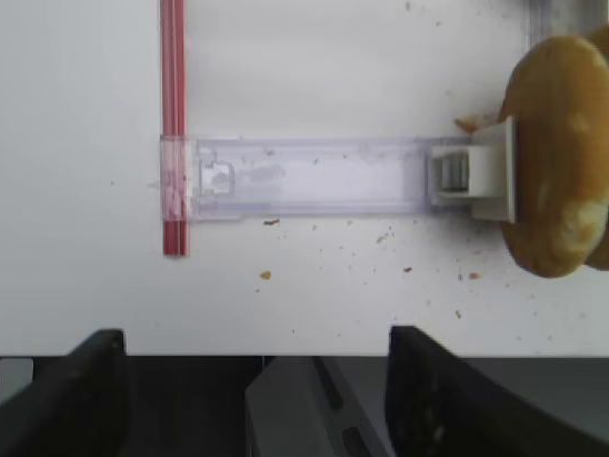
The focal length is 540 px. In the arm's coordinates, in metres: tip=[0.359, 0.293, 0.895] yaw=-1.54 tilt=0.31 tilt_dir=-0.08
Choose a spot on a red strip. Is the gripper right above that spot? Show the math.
Red strip: pixel (178, 80)
Where the gripper would land: (244, 282)
Gap right in the picture ≈ -0.029 m
Gap up in the picture ≈ 0.093 m
Picture right, in the arm's axes = (cos(yaw), sin(yaw)) = (cos(-1.54), sin(-1.54)) = (0.031, -1.000)
Picture up, in the arm's axes = (-sin(yaw), cos(yaw)) = (1.000, 0.031)
Move = gap right × picture right + gap up × picture up = -0.029 × (0.031, -1.000) + 0.093 × (1.000, 0.031) = (0.092, 0.032) m
Goal = tip + move = (0.359, 0.293) + (0.092, 0.032) = (0.451, 0.325) m
Distance to move = √(0.092² + 0.032²) = 0.097 m
Lined up (within 0.02 m)? 0.097 ≥ 0.02, so no
